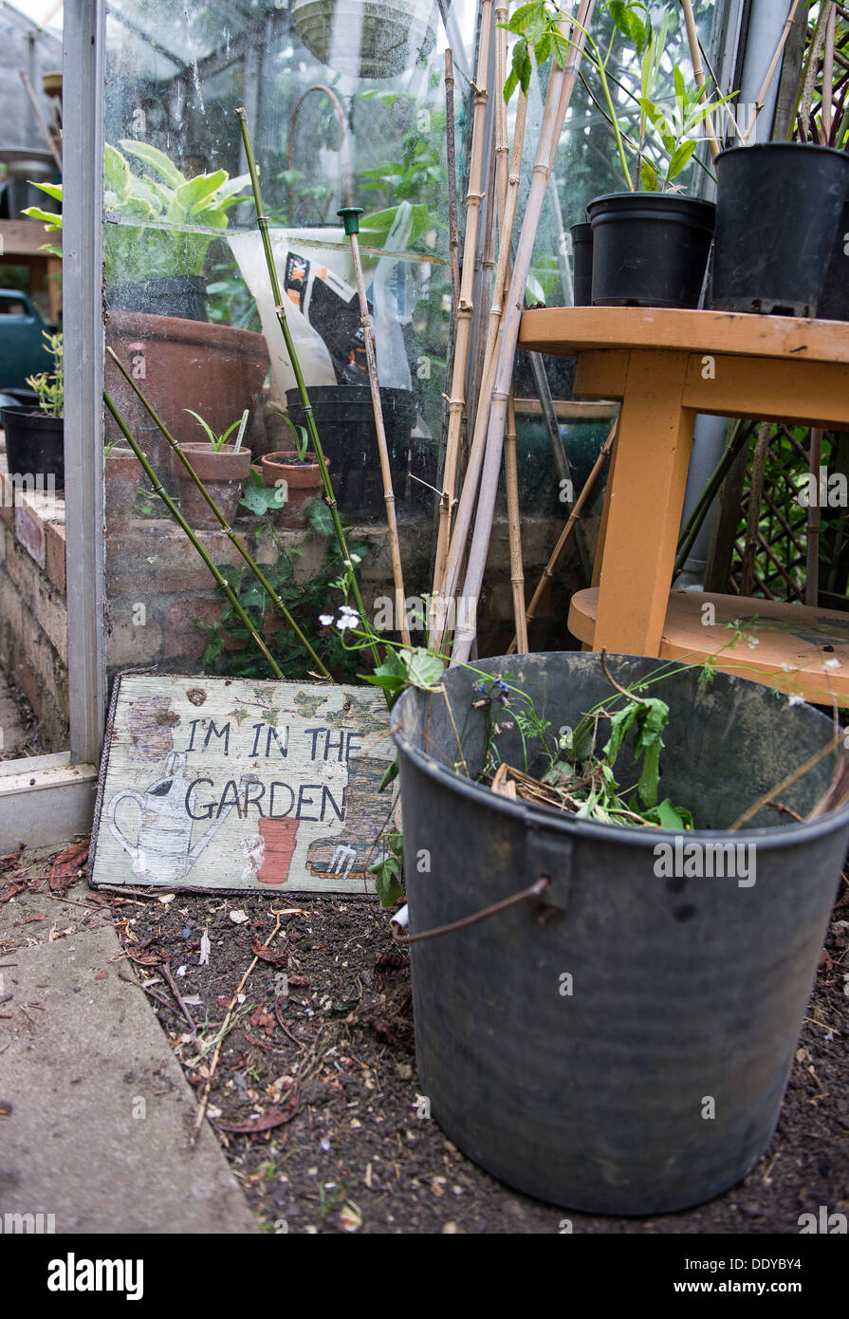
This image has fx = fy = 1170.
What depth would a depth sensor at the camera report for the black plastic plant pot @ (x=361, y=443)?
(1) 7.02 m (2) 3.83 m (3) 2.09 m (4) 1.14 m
(3)
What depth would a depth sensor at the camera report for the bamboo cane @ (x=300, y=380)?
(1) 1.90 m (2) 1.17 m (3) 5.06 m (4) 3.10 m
(1)
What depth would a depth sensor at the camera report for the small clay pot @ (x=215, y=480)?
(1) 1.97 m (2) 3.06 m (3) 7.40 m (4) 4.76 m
(1)
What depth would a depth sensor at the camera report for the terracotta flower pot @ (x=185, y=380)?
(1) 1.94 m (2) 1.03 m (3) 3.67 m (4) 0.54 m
(1)
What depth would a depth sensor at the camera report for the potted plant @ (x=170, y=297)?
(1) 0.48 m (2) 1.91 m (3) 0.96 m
(2)
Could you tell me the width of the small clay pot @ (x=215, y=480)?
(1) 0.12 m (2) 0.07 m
(1)
